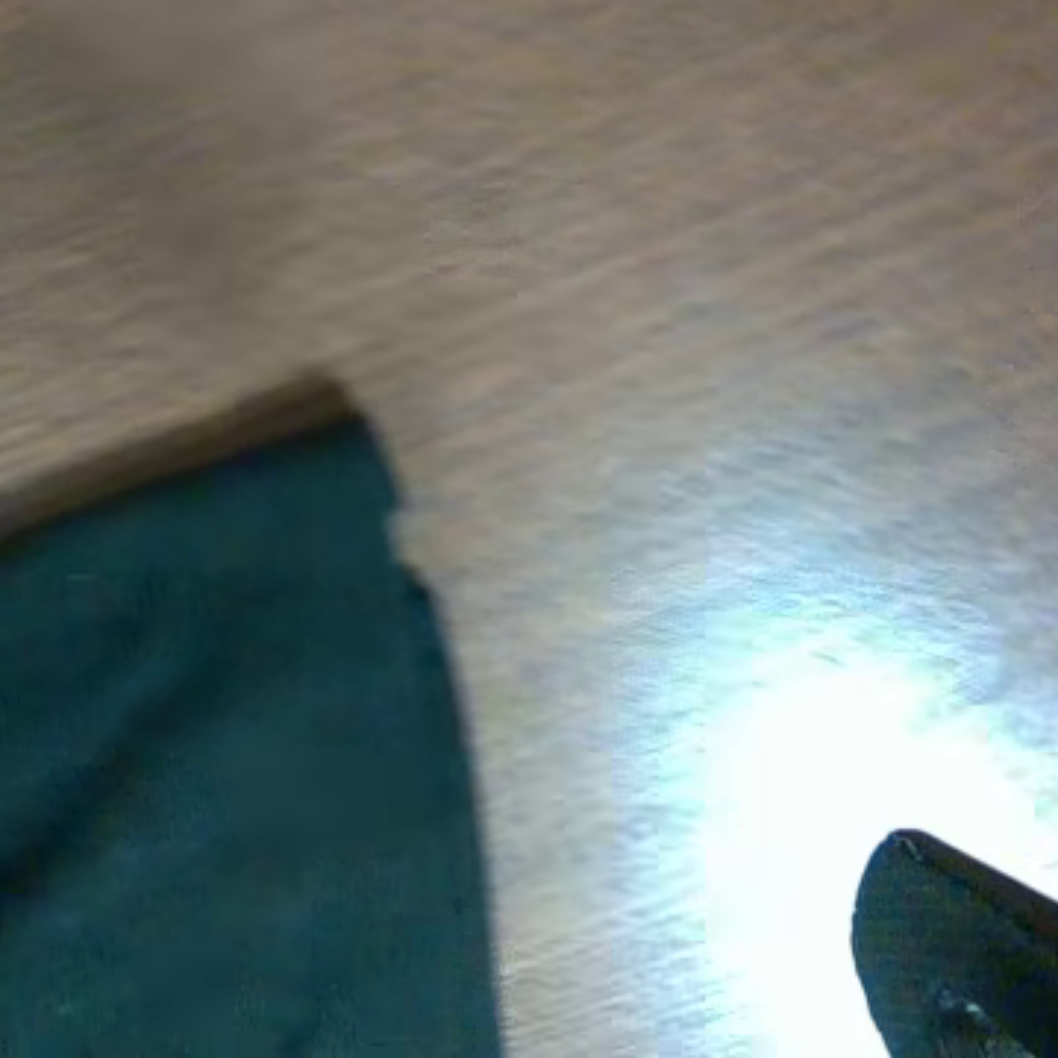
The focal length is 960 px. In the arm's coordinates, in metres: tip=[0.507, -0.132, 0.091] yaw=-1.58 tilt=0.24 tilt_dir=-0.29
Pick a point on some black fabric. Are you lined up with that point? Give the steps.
Black fabric: at (145, 692)
Spot straight below the gripper: (384, 607)
Gap right in the picture ≈ -0.047 m
Gap up in the picture ≈ -0.017 m
Picture right, in the arm's axes = (cos(yaw), sin(yaw)) = (cos(-1.58), sin(-1.58)) = (-0.009, -1.000)
Picture up, in the arm's axes = (-sin(yaw), cos(yaw)) = (1.000, -0.009)
Move = gap right * picture right + gap up * picture up = -0.047 * (-0.009, -1.000) + (-0.017) * (1.000, -0.009) = (-0.017, 0.047) m
Goal = tip + move = (0.507, -0.132) + (-0.017, 0.047) = (0.490, -0.085) m
Distance to move = sqrt((-0.017)^2 + 0.047^2) = 0.050 m
Lined up (within 0.02 m)? 0.050 >= 0.02, so no
